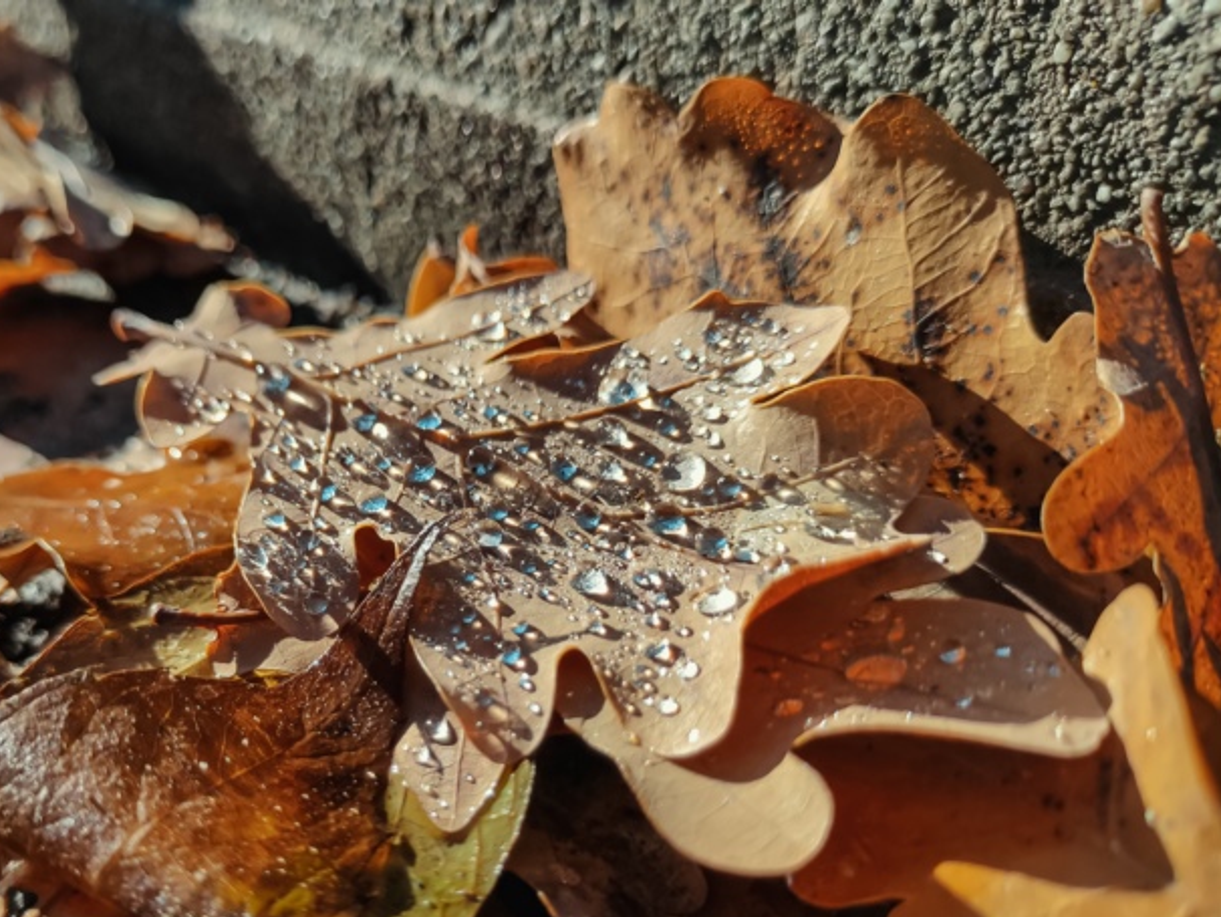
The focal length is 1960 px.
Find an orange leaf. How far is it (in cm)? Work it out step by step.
Location: (843, 252)
Opposite edges: (581, 123), (1105, 406)
Apparent size = √((1105 − 581)² + (406 − 123)²) = 596 px
Real size ≈ 6.8 cm
Distance from the camera = focal length × real size / apparent size = 1960 × 6.8 / 596 = 22.4 cm
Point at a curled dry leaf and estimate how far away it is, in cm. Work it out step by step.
Location: (553, 486)
Opposite edges: (154, 438), (921, 541)
Apparent size = √((921 − 154)² + (541 − 438)²) = 774 px
Real size ≈ 8.5 cm
Distance from the camera = focal length × real size / apparent size = 1960 × 8.5 / 774 = 21.5 cm
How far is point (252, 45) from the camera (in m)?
0.320
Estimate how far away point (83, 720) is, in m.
0.195
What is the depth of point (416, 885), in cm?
19.4
